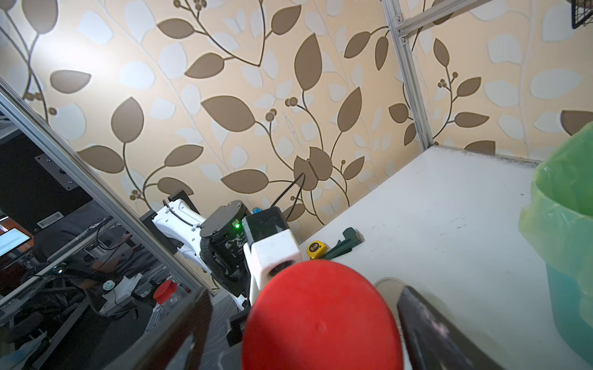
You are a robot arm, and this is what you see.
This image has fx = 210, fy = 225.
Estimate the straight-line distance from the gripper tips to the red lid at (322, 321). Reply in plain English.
The Euclidean distance from the gripper fingertips to the red lid at (322, 321) is 1.5 centimeters.
